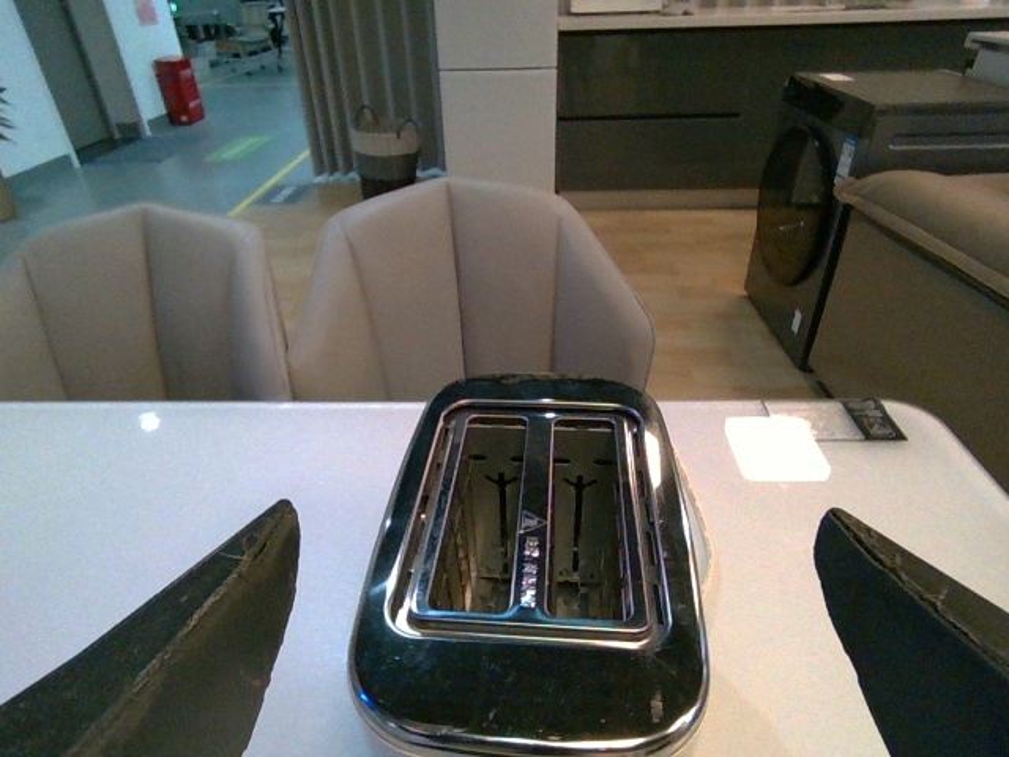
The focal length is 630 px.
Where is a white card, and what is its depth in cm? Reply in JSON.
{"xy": [776, 450], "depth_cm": 65.8}
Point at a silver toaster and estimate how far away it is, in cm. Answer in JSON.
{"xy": [528, 701], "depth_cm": 23.6}
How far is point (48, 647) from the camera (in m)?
0.475
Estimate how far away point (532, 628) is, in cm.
26.2
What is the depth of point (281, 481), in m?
0.630
